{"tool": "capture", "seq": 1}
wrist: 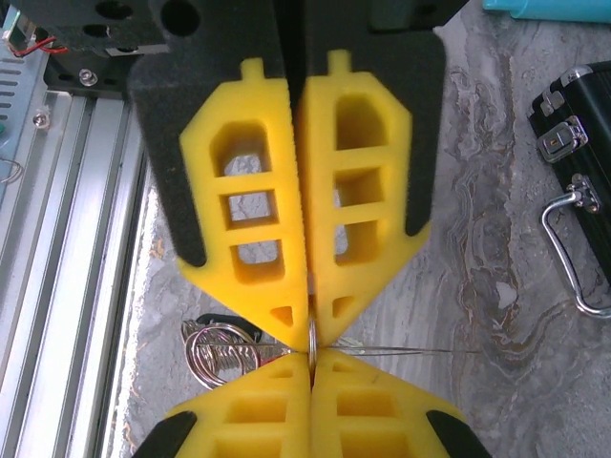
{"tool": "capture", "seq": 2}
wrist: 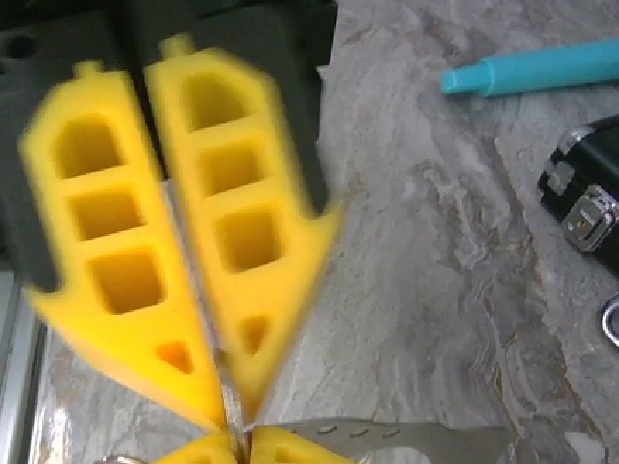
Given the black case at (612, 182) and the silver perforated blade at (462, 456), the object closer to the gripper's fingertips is the silver perforated blade.
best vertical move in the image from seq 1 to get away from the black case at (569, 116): down
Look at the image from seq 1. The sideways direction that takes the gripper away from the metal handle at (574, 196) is left.
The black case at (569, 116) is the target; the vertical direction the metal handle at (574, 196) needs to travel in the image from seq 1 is up.
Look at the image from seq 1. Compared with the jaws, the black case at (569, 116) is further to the right in the image.
